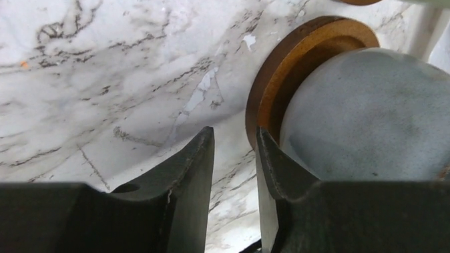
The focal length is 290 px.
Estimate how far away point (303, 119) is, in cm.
14.2
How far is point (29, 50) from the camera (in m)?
0.10
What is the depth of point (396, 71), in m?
0.13
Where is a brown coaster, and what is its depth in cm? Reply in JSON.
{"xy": [331, 35], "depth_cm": 16.5}
